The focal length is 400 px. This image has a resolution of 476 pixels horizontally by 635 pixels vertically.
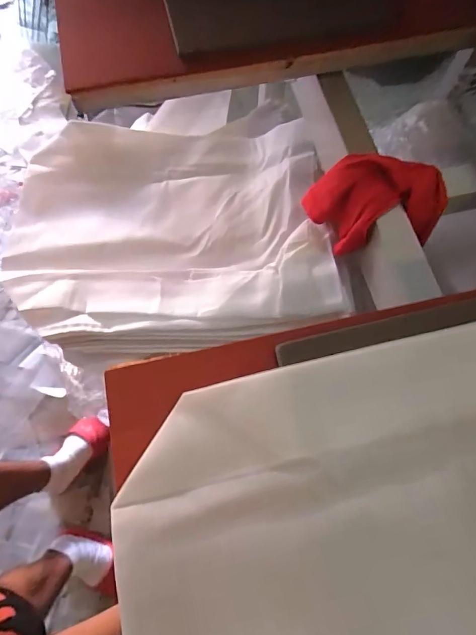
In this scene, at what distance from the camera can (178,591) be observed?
23.7 cm

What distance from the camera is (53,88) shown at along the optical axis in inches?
63.06

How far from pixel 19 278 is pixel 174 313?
0.242 meters

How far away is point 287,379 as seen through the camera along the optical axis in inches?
10.87

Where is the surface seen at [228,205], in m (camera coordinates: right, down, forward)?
(-0.014, -0.171, 0.603)

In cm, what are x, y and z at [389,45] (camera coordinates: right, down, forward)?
(16.1, -28.9, 42.0)

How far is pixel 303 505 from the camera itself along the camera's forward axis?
0.820 feet

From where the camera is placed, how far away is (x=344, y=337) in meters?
0.292

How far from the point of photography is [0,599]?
61.8 cm

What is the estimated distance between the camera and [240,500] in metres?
0.254

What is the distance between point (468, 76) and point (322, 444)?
905 mm

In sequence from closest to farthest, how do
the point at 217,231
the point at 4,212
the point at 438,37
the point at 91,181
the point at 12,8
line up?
1. the point at 438,37
2. the point at 217,231
3. the point at 91,181
4. the point at 4,212
5. the point at 12,8

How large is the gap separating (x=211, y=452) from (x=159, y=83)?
1.176 ft

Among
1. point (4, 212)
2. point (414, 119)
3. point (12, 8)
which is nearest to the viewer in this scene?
point (414, 119)

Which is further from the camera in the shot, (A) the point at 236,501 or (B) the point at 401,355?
(B) the point at 401,355

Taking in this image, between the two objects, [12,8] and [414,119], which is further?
[12,8]

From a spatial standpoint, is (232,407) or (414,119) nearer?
(232,407)

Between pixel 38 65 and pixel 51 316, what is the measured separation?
158.1cm

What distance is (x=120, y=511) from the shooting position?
10.09 inches

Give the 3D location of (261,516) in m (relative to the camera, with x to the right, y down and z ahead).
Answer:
(0.015, 0.126, 0.250)

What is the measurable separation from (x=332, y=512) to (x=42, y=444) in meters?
1.115

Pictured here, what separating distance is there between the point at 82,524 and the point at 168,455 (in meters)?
1.000

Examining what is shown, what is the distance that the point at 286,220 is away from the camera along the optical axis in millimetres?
567
